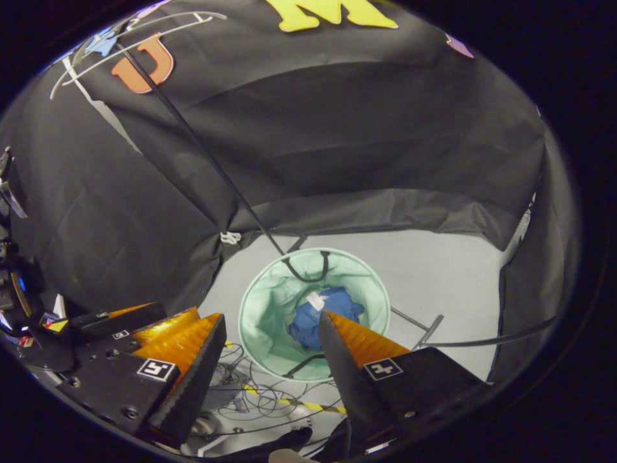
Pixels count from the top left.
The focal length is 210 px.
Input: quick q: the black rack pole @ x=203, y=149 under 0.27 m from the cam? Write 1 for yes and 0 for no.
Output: 0
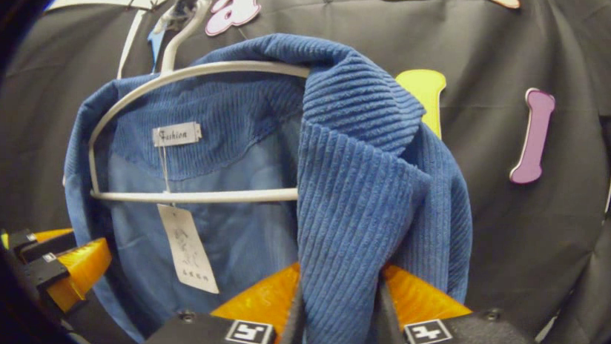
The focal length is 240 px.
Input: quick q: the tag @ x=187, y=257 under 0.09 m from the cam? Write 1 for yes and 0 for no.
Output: 0
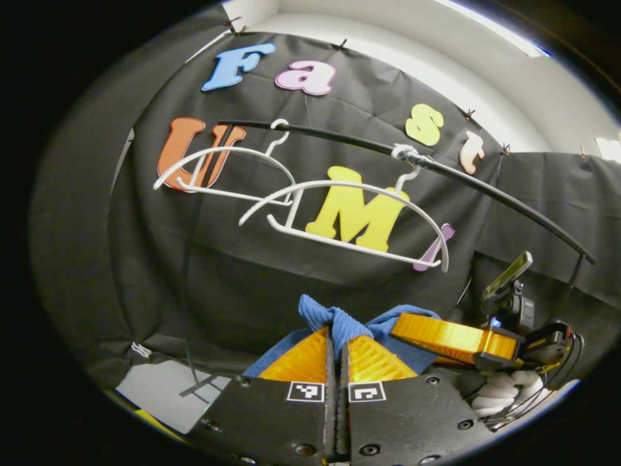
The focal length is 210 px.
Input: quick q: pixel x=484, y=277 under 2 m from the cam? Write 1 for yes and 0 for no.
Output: 1
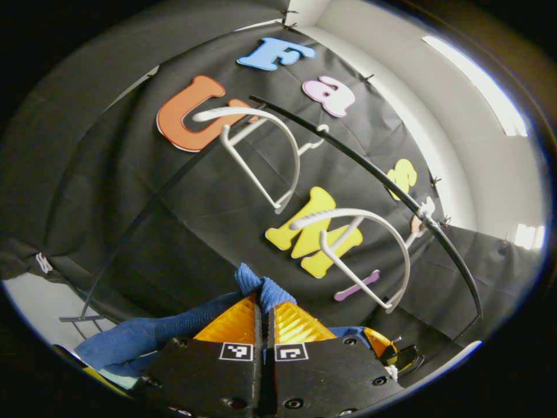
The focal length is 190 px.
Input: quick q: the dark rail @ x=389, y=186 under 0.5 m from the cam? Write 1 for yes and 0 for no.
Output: 1
